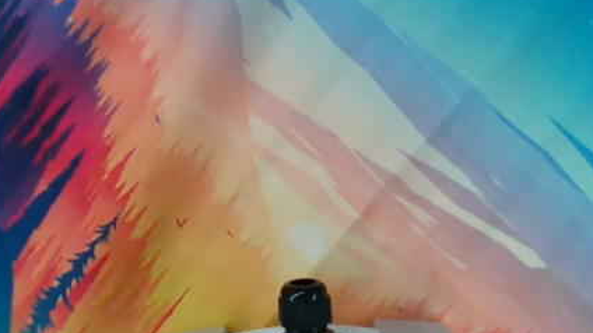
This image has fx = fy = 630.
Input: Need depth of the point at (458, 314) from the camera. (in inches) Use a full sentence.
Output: Along the camera's viewing axis, the point at (458, 314) is 14 inches out.
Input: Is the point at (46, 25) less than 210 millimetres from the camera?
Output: no
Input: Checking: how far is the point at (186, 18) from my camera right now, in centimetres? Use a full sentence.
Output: The point at (186, 18) appears at a camera distance of 34 centimetres.
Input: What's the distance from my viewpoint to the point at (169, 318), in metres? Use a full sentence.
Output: The camera sees the point at (169, 318) at a depth of 0.36 metres.
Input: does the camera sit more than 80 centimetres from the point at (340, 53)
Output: no
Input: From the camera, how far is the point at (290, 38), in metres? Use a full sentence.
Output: The point at (290, 38) sits 0.34 metres from the camera.
